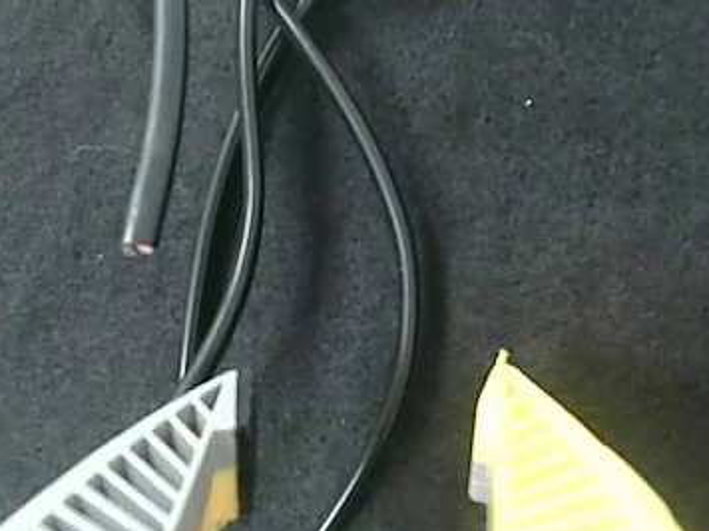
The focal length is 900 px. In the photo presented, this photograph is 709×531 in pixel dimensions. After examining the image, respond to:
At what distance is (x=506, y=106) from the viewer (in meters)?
0.147

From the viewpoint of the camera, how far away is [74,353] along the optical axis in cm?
15.7

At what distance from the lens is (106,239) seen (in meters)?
0.159

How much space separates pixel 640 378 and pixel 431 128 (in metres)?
0.050

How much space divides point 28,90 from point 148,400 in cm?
6.3

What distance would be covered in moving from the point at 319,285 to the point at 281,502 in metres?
0.035

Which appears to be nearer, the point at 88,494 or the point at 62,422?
the point at 88,494

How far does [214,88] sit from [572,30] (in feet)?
0.199

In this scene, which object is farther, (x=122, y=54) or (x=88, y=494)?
(x=122, y=54)

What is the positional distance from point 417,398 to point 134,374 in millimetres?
49

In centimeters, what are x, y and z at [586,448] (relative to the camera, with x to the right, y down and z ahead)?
(2.7, 2.1, 10.8)

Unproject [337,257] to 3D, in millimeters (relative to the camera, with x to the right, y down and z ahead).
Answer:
(-3, -1, 149)

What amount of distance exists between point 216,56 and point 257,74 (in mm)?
13

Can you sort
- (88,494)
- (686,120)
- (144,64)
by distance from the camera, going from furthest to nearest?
(144,64), (686,120), (88,494)

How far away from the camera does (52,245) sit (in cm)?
16.1

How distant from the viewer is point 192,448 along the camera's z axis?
0.109m

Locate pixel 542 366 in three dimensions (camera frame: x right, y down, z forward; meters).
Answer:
(0.028, 0.015, 0.140)

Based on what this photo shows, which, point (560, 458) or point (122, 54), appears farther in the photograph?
point (122, 54)

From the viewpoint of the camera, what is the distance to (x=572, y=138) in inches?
5.67

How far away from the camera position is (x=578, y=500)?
10.1 cm

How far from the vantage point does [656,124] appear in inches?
5.58

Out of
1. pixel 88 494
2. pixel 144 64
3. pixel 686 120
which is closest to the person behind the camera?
pixel 88 494

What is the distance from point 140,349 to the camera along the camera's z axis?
0.507ft
